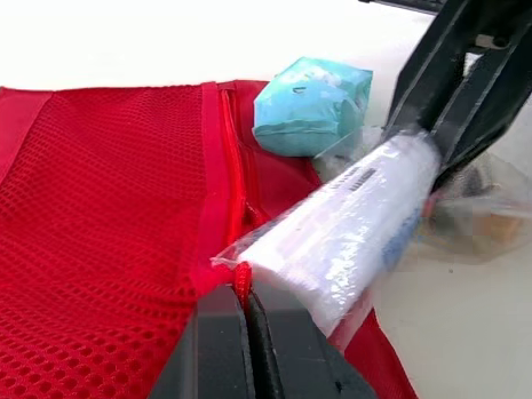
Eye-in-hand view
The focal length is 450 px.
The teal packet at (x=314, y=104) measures 52 mm across.
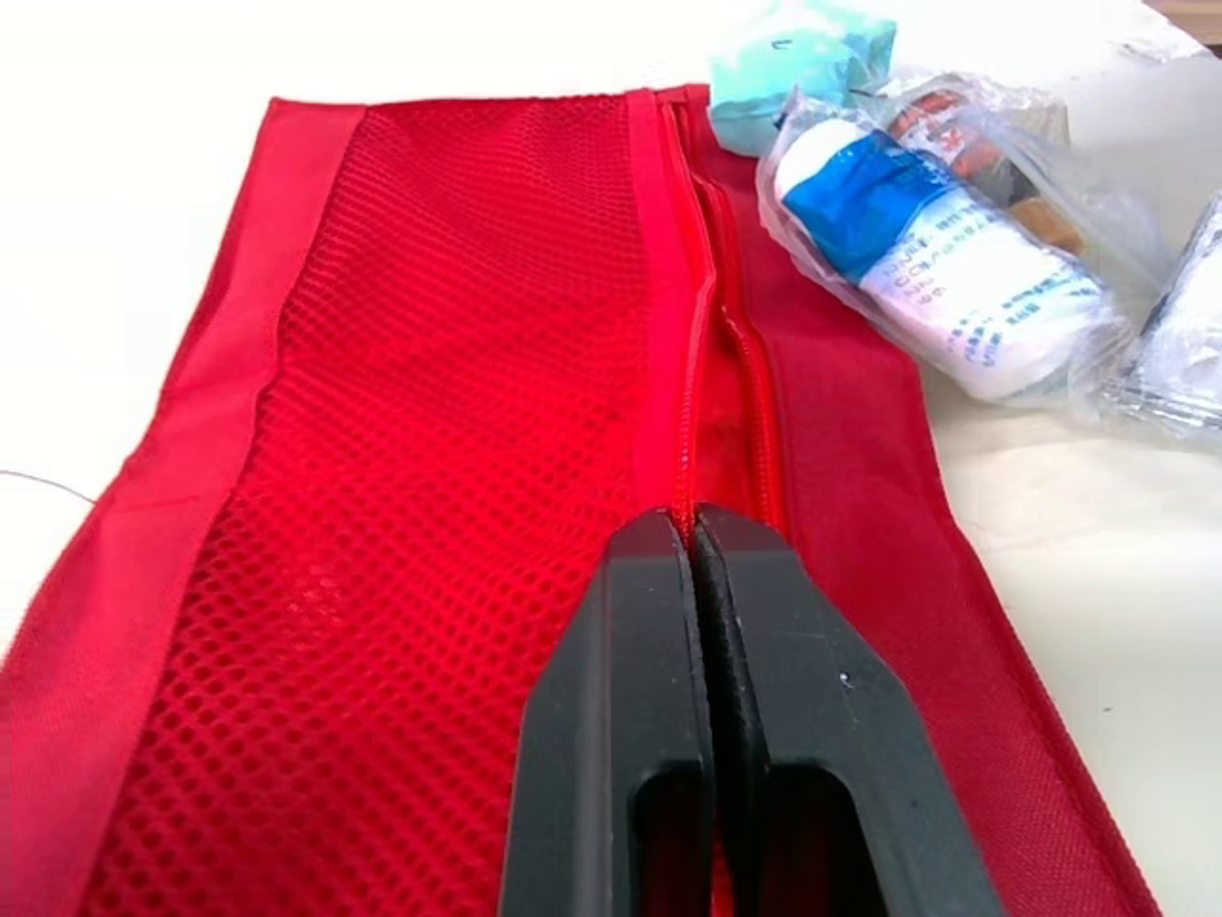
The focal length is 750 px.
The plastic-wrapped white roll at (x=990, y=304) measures 32 mm across.
